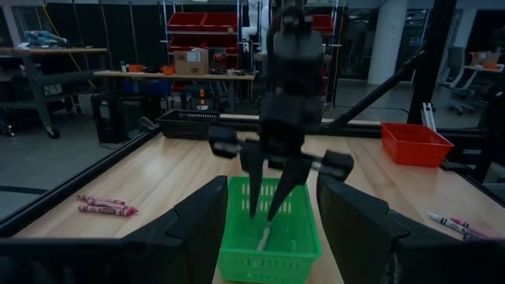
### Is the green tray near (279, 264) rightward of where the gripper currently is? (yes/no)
Yes

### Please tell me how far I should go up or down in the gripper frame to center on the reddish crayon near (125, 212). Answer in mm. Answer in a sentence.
For the arm to point straight at the reddish crayon near (125, 212), its up/down shift in the gripper frame is 168 mm down.

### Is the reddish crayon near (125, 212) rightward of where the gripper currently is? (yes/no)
No

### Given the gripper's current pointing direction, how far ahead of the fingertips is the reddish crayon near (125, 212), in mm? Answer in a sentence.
The approach depth from the fingertips to the reddish crayon near (125, 212) is about 222 mm.

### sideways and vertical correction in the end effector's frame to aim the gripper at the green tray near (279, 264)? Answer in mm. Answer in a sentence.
To line the gripper up with the green tray near (279, 264) in its own frame, it should move 14 mm right and 139 mm down.

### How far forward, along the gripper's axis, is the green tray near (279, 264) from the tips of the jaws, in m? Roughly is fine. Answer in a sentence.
The axial distance from the jaws to the green tray near (279, 264) is 0.10 m.

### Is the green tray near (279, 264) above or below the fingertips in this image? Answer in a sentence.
In the image, the green tray near (279, 264) is below the fingertips.

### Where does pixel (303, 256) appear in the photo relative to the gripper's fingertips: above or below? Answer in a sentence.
In the photo, pixel (303, 256) is below the gripper's fingertips.

